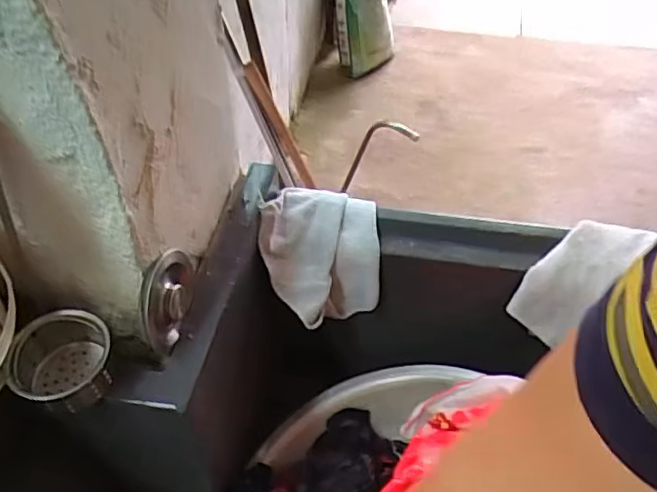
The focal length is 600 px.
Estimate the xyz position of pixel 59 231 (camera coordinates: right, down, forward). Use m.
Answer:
(-0.193, -0.010, 0.428)

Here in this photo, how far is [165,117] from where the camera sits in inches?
17.46

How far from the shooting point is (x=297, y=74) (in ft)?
5.926

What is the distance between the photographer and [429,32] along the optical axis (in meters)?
1.915

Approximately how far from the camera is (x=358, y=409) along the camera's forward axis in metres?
0.677

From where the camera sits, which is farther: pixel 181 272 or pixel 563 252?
pixel 563 252

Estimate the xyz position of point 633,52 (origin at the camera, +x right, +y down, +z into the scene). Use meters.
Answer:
(0.941, -0.597, 1.871)

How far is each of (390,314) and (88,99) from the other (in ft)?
1.373

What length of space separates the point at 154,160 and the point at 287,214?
21.7 centimetres

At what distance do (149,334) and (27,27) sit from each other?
23.3cm

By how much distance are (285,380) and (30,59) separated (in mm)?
472

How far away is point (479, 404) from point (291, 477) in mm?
206

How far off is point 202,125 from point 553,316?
15.23 inches

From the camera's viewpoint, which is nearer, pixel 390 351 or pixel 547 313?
pixel 547 313

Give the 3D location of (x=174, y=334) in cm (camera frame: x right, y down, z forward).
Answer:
(-12.3, 7.0, 47.5)

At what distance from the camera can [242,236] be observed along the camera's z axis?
57.1 centimetres

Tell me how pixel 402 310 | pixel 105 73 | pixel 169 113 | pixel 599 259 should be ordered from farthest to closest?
pixel 402 310 → pixel 599 259 → pixel 169 113 → pixel 105 73

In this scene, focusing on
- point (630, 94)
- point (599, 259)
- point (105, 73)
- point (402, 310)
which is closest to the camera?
point (105, 73)

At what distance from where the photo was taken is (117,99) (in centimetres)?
37.4

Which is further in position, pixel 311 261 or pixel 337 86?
pixel 337 86

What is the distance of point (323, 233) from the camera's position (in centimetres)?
62.9

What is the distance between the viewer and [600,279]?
58.0cm

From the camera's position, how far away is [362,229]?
2.068 ft
